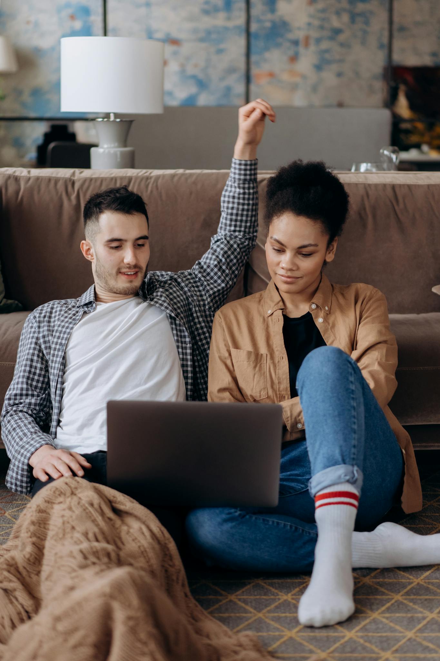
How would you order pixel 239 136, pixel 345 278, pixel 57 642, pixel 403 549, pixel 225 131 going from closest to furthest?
pixel 57 642, pixel 403 549, pixel 239 136, pixel 345 278, pixel 225 131

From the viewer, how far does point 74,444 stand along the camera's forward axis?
1.56 m

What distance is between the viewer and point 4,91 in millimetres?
5605

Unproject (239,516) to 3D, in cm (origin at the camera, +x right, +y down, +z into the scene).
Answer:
(4, 38, 138)

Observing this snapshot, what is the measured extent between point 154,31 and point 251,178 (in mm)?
4247

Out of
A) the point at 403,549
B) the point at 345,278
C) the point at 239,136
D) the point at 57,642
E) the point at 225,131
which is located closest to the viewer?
the point at 57,642

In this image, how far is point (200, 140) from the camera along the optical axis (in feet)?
17.3

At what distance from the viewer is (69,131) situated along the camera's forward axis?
5.72 metres

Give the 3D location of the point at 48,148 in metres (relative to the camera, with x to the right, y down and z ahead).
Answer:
(-1.34, -1.42, 5.35)

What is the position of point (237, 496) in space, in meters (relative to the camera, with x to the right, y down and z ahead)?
(0.03, 0.32, 1.34)

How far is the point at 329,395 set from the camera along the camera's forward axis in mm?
1326

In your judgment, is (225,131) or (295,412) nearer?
(295,412)

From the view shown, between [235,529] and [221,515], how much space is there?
41 mm

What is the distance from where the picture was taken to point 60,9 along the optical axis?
5.52m

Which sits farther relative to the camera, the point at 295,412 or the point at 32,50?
the point at 32,50

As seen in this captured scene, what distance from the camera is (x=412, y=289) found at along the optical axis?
2.27 m

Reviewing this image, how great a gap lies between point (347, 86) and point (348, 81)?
0.15 ft

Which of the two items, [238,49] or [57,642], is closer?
[57,642]

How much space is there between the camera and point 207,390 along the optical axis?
1693mm

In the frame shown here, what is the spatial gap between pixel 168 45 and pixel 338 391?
194 inches

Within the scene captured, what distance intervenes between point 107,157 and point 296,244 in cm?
172

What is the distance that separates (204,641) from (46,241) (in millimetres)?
1472

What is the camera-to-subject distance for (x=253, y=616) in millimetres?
1312
